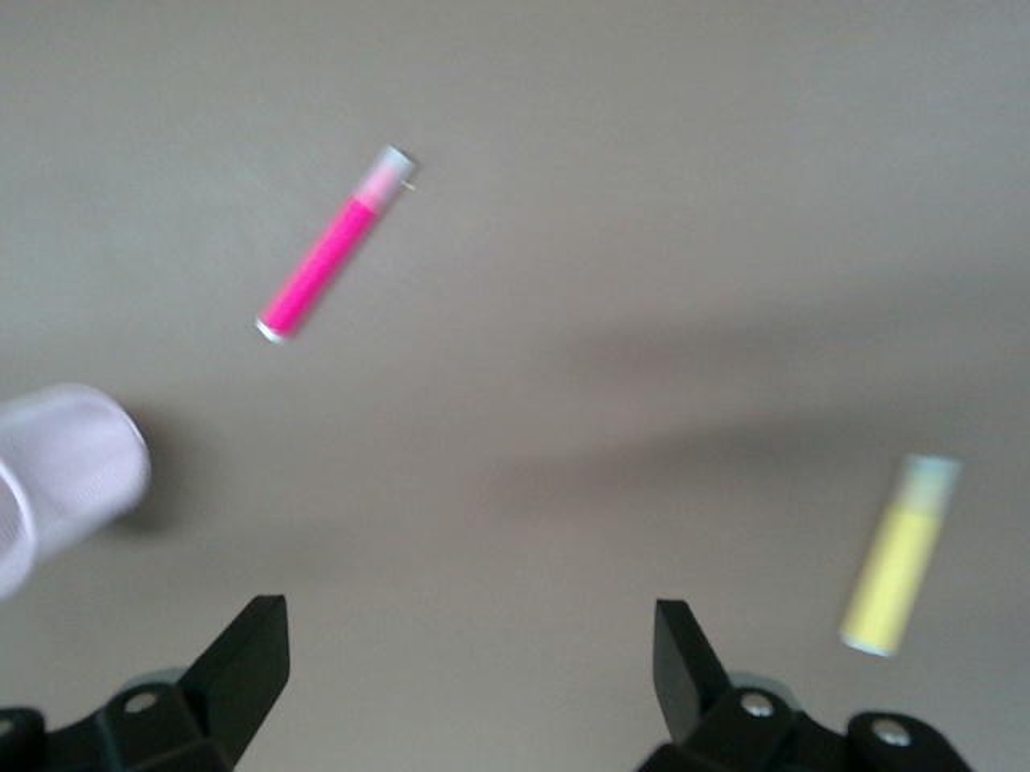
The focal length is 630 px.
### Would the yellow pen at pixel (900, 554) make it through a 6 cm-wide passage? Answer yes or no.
yes

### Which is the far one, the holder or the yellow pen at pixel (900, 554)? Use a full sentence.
Of the holder and the yellow pen at pixel (900, 554), the more remote from the camera is the yellow pen.

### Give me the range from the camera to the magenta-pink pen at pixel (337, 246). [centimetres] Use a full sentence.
The depth of the magenta-pink pen at pixel (337, 246) is 36.3 cm.

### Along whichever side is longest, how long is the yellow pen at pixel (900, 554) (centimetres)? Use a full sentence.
Measured along its longest side, the yellow pen at pixel (900, 554) is about 13.6 cm.

